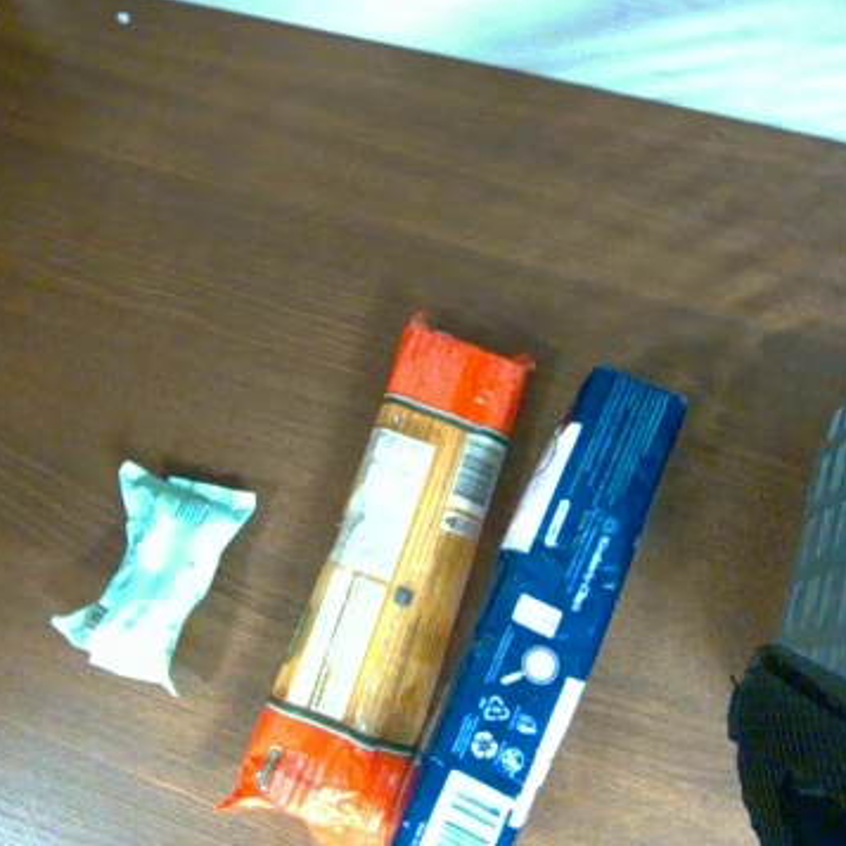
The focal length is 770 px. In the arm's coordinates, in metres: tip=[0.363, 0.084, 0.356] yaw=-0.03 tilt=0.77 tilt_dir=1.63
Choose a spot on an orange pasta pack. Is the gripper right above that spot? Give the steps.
Orange pasta pack: at (351, 695)
Spot straight below the gripper: (419, 672)
Error right in the picture ≈ -0.036 m
Error up in the picture ≈ -0.012 m
Picture right, in the arm's axes = (cos(yaw), sin(yaw)) = (cos(-0.03), sin(-0.03)) = (1.000, -0.030)
Picture up, in the arm's axes = (-sin(yaw), cos(yaw)) = (0.030, 1.000)
Move = error right × picture right + error up × picture up = -0.036 × (1.000, -0.030) + (-0.012) × (0.030, 1.000) = (-0.036, -0.011) m
Goal = tip + move = (0.363, 0.084) + (-0.036, -0.011) = (0.327, 0.073) m
Length of the move = √((-0.036)² + (-0.011)²) = 0.038 m
Lined up (within 0.02 m)? 0.038 ≥ 0.02, so no
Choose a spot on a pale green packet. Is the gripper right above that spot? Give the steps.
Pale green packet: at (188, 515)
Spot straight below the gripper: (419, 672)
Error right in the picture ≈ -0.133 m
Error up in the picture ≈ 0.087 m
Picture right, in the arm's axes = (cos(yaw), sin(yaw)) = (cos(-0.03), sin(-0.03)) = (1.000, -0.030)
Picture up, in the arm's axes = (-sin(yaw), cos(yaw)) = (0.030, 1.000)
Move = error right × picture right + error up × picture up = -0.133 × (1.000, -0.030) + 0.087 × (0.030, 1.000) = (-0.130, 0.091) m
Goal = tip + move = (0.363, 0.084) + (-0.130, 0.091) = (0.233, 0.175) m
Length of the move = √((-0.130)² + 0.091²) = 0.159 m
Lined up (within 0.02 m)? 0.159 ≥ 0.02, so no
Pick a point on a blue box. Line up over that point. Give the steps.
Blue box: at (584, 505)
Spot straight below the gripper: (419, 672)
Error right in the picture ≈ 0.086 m
Error up in the picture ≈ 0.082 m
Picture right, in the arm's axes = (cos(yaw), sin(yaw)) = (cos(-0.03), sin(-0.03)) = (1.000, -0.030)
Picture up, in the arm's axes = (-sin(yaw), cos(yaw)) = (0.030, 1.000)
Move = error right × picture right + error up × picture up = 0.086 × (1.000, -0.030) + 0.082 × (0.030, 1.000) = (0.088, 0.079) m
Goal = tip + move = (0.363, 0.084) + (0.088, 0.079) = (0.451, 0.163) m
Length of the move = √(0.088² + 0.079²) = 0.118 m
Lined up already (within 0.02 m)? 0.118 ≥ 0.02, so no
